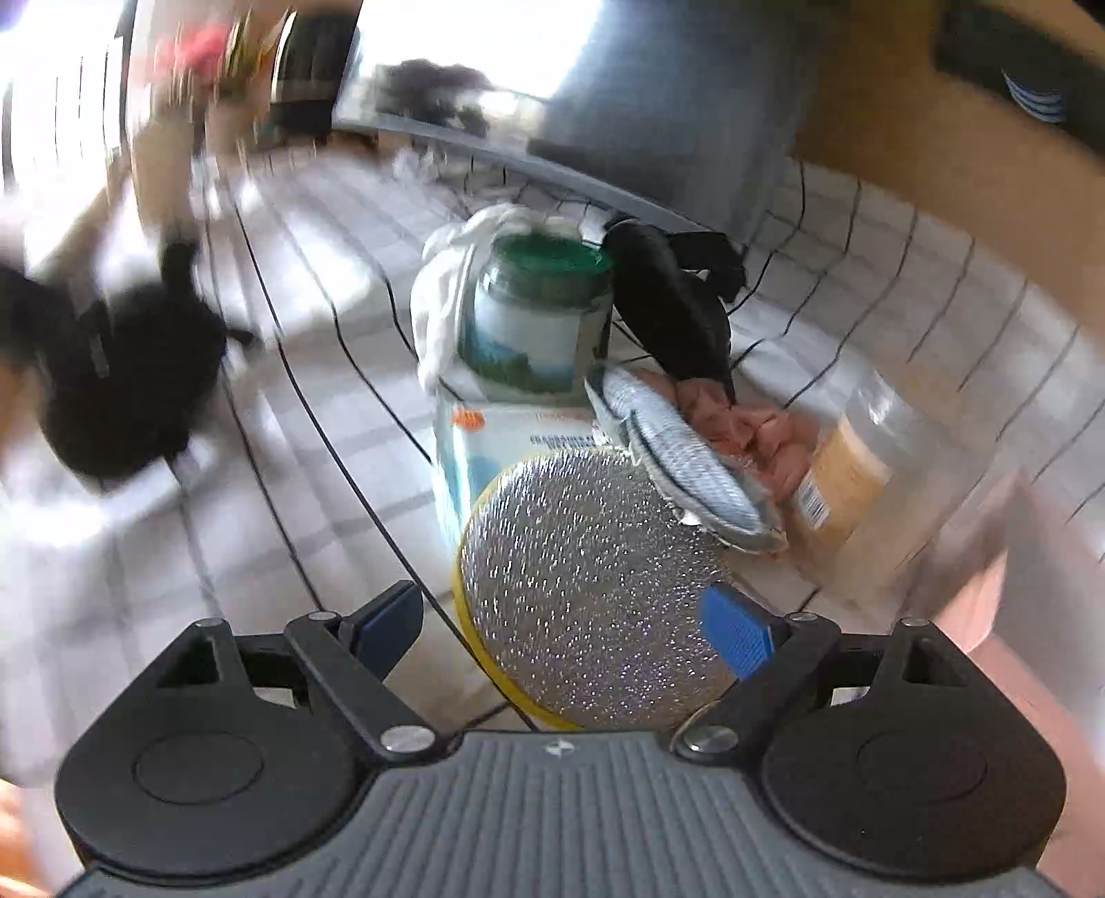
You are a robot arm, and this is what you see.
**Question:** In this picture, how far from the camera is the green-lidded jar? Roughly is fine. Reply in plain English.
**Answer:** 24 cm, roughly.

**Question:** gripper aperture needed for the green-lidded jar? Roughly is fine. Reply in plain English.
**Answer:** Close to 7 cm.

